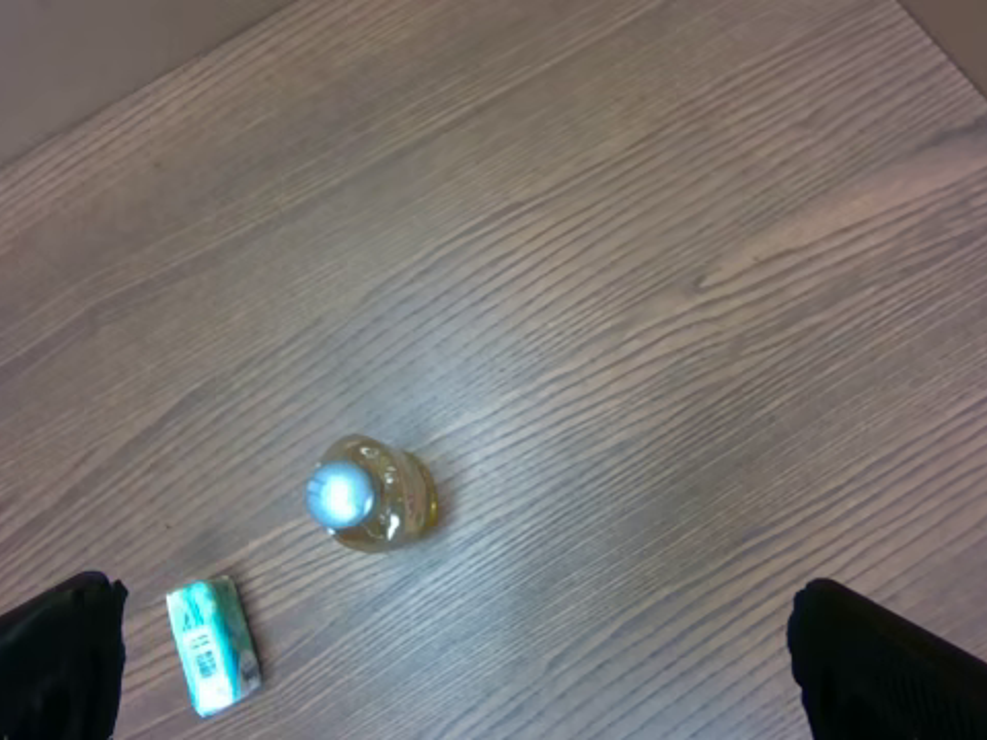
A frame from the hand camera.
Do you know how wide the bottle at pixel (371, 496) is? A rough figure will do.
62mm
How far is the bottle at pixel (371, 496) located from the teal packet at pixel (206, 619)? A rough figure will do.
137mm
